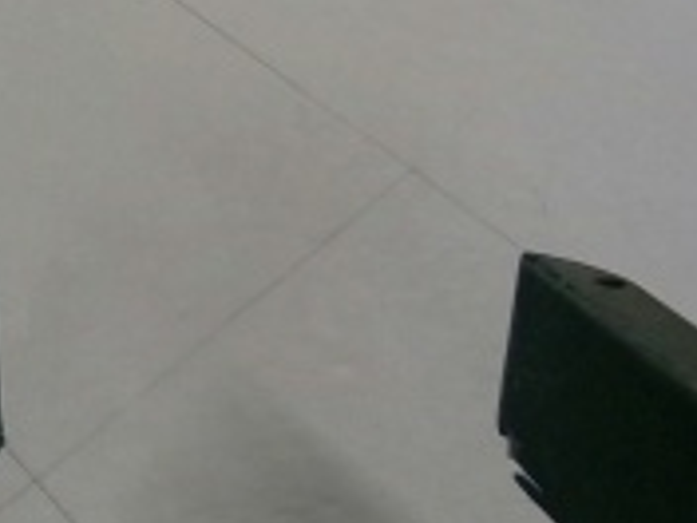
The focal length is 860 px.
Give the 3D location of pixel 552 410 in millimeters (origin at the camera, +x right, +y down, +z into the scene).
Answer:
(21, 16, 96)

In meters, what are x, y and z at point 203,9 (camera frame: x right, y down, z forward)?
(-0.033, -0.057, 0.193)

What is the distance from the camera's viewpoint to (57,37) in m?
0.179

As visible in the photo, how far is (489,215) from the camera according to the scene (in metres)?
0.173

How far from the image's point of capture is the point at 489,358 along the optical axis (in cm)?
15.5

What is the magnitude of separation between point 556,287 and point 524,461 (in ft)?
0.069

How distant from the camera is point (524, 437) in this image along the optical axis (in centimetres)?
10.2

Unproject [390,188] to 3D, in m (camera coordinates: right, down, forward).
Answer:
(0.007, -0.014, 0.173)

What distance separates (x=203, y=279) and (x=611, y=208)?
81 mm

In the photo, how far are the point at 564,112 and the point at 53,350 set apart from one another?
118mm

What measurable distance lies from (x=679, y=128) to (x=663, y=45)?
0.026 m

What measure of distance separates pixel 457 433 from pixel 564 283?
0.056 meters

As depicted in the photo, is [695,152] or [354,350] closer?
[354,350]

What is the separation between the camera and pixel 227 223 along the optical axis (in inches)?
6.33

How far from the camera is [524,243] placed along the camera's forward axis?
0.171 m

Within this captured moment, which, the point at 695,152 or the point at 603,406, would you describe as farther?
the point at 695,152

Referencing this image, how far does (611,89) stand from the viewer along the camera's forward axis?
20.0 cm

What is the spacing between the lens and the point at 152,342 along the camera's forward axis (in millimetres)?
144

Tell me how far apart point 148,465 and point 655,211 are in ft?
0.362

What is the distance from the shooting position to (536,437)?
0.326ft

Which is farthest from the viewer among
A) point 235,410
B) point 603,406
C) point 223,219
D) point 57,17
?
point 57,17

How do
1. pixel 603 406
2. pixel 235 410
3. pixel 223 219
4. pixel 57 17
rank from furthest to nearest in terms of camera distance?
1. pixel 57 17
2. pixel 223 219
3. pixel 235 410
4. pixel 603 406

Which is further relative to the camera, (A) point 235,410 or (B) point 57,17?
(B) point 57,17
